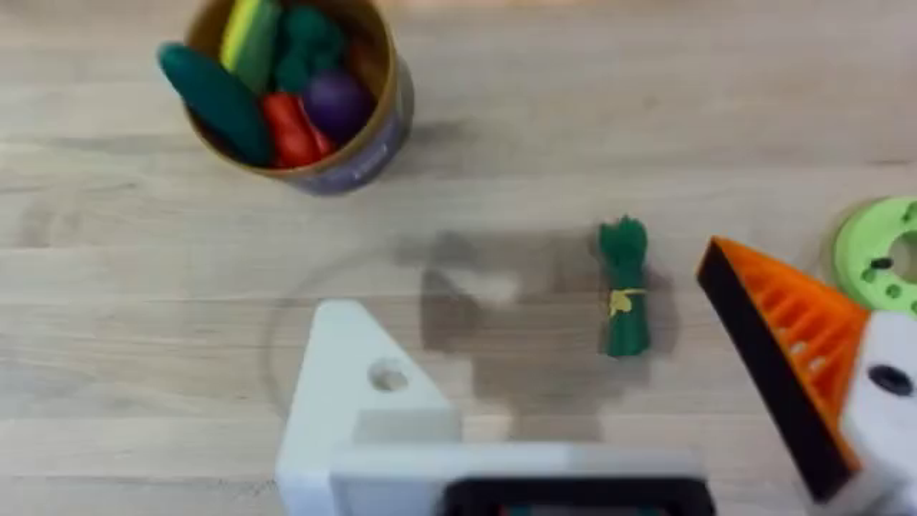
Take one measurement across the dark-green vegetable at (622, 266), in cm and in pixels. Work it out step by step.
Real size ≈ 10.4 cm
Edge pixels: (621, 218), (625, 356)
Apparent size = √((625 − 621)² + (356 − 218)²) = 138 px
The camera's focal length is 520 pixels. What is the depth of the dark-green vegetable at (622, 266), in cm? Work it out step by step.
Depth = focal length × real size ÷ apparent size = 520 × 10.4 ÷ 138 = 39.2 cm
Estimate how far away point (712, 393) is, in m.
0.385
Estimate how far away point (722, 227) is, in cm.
40.9
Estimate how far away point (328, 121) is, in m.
0.376
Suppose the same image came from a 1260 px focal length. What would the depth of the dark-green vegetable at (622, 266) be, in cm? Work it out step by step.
Depth = focal length × real size ÷ apparent size = 1260 × 10.4 ÷ 138 = 95.0 cm
